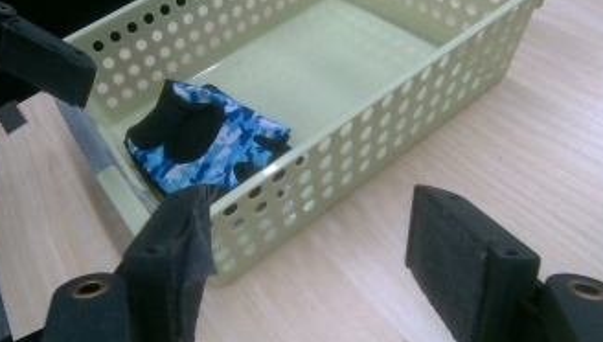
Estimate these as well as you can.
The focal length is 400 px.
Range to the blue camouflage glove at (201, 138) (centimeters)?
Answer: It's 28.3 cm away.
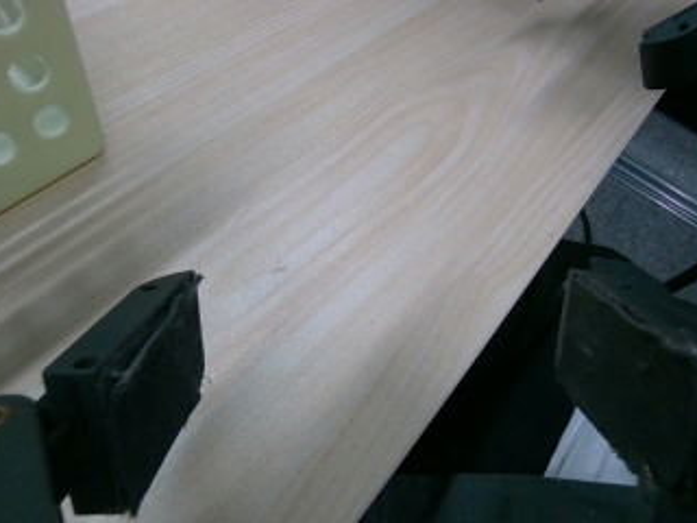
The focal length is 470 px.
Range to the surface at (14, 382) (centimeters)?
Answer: It's 10.9 cm away.
